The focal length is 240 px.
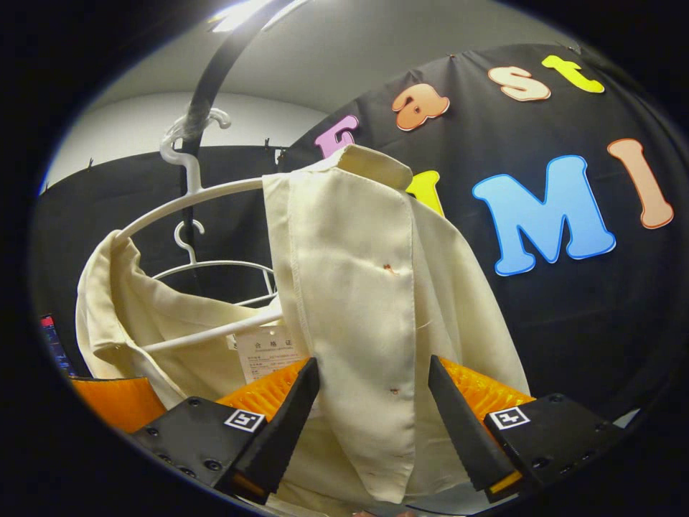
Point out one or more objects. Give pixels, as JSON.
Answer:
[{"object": "white hanger", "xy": [199, 194]}]

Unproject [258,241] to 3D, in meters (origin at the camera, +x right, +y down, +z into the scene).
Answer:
(-0.468, -0.104, 1.179)

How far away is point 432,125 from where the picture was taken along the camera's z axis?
24.01 inches

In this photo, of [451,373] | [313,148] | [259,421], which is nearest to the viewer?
[259,421]

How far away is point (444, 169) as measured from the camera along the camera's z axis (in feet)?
1.991

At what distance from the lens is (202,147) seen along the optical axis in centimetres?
92.5

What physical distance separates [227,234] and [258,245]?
186mm

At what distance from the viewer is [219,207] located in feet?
3.393

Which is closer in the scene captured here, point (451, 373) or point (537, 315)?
point (451, 373)

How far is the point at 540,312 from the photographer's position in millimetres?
426

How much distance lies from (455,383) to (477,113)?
2.601 feet

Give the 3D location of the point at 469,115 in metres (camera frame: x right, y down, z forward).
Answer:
(0.372, -0.523, 0.510)

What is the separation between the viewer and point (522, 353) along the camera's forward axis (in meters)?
0.459

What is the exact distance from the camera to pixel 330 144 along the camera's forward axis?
94.3cm

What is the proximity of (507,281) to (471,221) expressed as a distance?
8.51 inches

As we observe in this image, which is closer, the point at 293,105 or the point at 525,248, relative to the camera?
the point at 525,248

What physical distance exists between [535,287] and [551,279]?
52 millimetres

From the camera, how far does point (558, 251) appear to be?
381 mm
